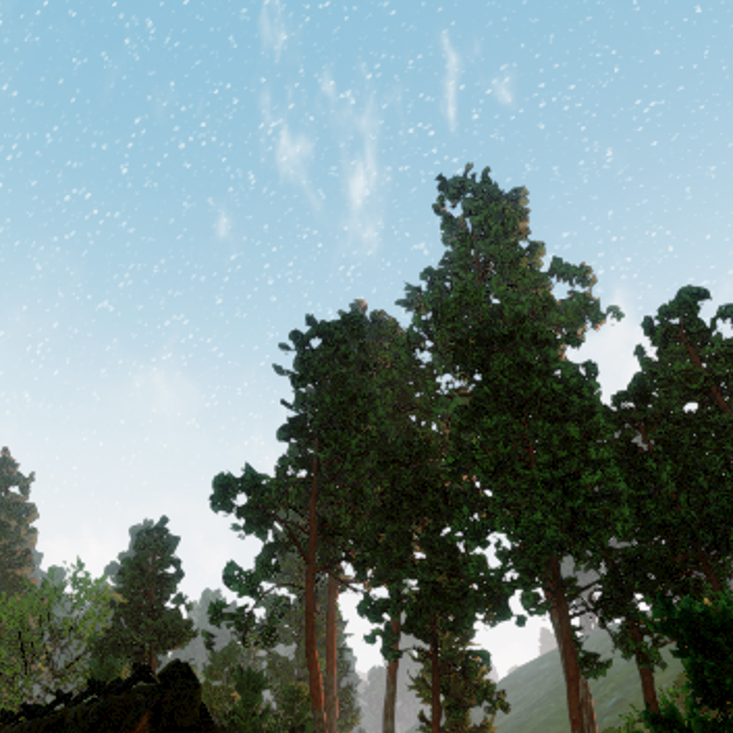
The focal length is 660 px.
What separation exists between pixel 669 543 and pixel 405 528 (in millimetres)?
13339

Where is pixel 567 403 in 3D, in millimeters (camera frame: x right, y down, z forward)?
(10320, 2175, 35999)

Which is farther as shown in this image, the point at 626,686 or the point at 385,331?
the point at 626,686

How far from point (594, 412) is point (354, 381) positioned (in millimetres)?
17394

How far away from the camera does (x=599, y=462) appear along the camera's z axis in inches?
1349

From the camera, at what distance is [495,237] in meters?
70.0

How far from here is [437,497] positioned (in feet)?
125

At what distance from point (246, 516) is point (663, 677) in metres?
53.6

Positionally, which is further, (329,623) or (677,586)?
(329,623)

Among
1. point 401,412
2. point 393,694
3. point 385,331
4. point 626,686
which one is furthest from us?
point 626,686

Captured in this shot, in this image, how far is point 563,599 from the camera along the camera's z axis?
33196 millimetres

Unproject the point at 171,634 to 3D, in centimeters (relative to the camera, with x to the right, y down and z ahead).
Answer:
(-1477, 2032, 4718)

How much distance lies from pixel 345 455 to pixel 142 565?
76.7 ft

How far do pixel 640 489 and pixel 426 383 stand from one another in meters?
29.9

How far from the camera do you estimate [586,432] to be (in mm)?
35348

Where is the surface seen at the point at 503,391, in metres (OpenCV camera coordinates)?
(7.17, 1.55, 36.72)

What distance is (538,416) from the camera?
1488 inches

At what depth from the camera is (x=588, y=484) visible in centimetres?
3305

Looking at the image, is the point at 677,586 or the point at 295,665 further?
the point at 295,665

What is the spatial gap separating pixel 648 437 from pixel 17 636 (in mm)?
50806

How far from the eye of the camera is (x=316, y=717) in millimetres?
35017

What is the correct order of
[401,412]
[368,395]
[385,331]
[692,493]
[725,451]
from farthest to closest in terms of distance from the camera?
1. [385,331]
2. [401,412]
3. [368,395]
4. [725,451]
5. [692,493]

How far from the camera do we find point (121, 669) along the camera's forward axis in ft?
145
